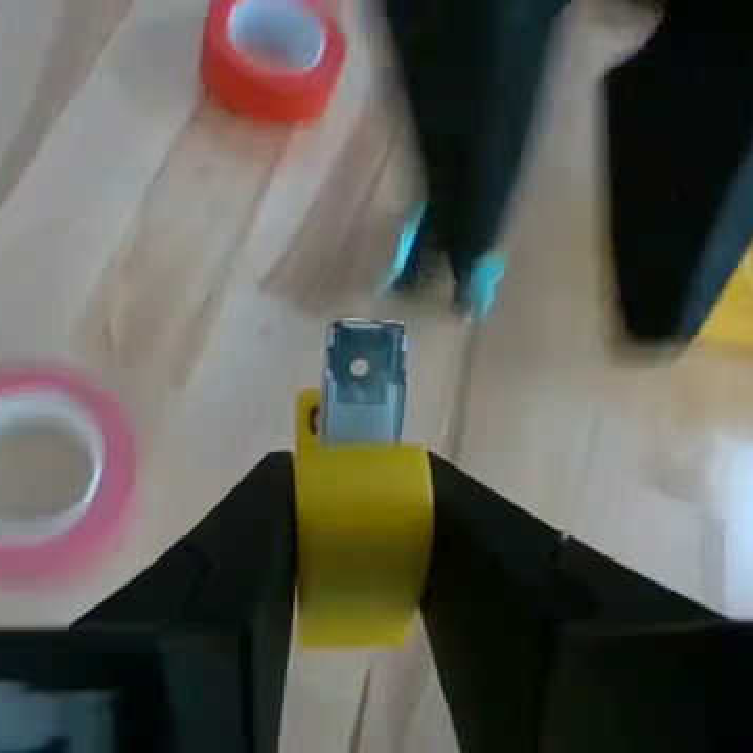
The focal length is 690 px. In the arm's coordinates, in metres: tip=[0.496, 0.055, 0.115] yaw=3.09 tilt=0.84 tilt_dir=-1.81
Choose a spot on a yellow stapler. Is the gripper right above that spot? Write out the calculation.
Yellow stapler: pixel (362, 503)
Going straight down, the gripper lands at: (366, 489)
Error right in the image ~ -0.006 m
Error up in the image ~ -0.007 m
Image right, in the arm's axes = (cos(yaw), sin(yaw)) = (cos(3.09), sin(3.09)) = (-0.999, 0.052)
Image up, in the arm's axes = (-sin(yaw), cos(yaw)) = (-0.052, -0.999)
Move = error right * image right + error up * image up = -0.006 * (-0.999, 0.052) + (-0.007) * (-0.052, -0.999) = (0.006, 0.007) m
Target = tip + move = (0.496, 0.055) + (0.006, 0.007) = (0.502, 0.062) m
Distance to move = sqrt(0.006**2 + 0.007**2) = 0.009 m
Lined up (within 0.02 m)? 0.009 < 0.02, so yes
